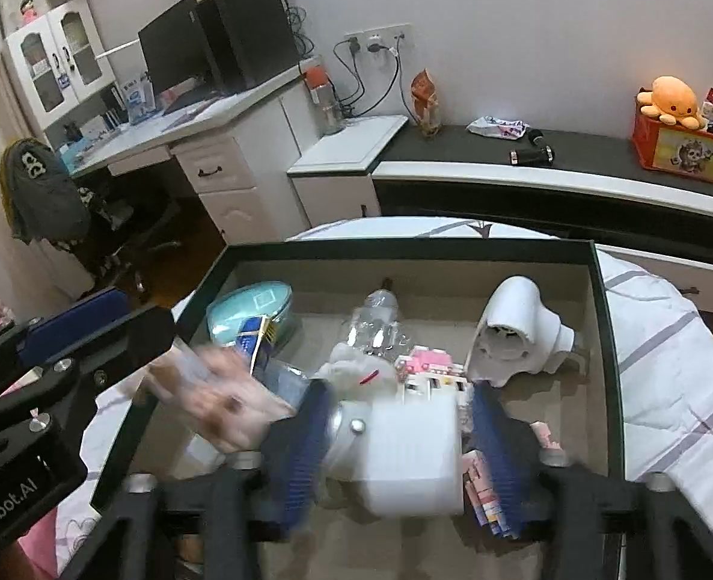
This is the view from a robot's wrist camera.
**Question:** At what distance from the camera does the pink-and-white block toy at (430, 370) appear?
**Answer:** 7.8 inches

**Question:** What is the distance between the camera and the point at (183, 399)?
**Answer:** 6.0 inches

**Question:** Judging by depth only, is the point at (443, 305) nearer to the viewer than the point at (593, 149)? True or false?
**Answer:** True

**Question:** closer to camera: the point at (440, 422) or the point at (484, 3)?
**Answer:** The point at (440, 422)

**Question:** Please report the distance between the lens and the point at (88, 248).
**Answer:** 60.2 inches

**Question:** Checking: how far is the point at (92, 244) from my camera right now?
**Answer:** 59.3 inches

